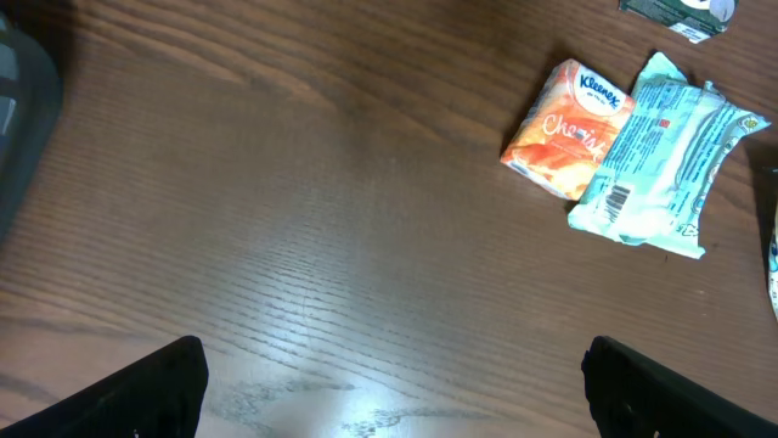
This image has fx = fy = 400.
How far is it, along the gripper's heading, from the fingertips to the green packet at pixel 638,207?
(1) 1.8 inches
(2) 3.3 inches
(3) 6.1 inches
3
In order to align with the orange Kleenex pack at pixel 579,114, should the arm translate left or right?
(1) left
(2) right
2
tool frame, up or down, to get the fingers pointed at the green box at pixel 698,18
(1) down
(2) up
2
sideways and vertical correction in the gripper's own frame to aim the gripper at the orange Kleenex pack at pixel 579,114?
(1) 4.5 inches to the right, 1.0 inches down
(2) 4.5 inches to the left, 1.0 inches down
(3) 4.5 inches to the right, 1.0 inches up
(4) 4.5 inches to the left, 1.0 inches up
3
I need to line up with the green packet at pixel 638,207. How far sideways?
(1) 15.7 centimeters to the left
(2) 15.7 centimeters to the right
2
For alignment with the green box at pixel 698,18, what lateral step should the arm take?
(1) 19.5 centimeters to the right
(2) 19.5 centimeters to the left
1
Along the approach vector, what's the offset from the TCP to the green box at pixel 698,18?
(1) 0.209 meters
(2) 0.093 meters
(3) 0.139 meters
1
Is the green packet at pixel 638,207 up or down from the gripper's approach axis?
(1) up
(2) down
2
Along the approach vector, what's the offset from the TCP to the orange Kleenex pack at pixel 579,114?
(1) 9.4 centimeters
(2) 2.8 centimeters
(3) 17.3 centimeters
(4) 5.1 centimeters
3
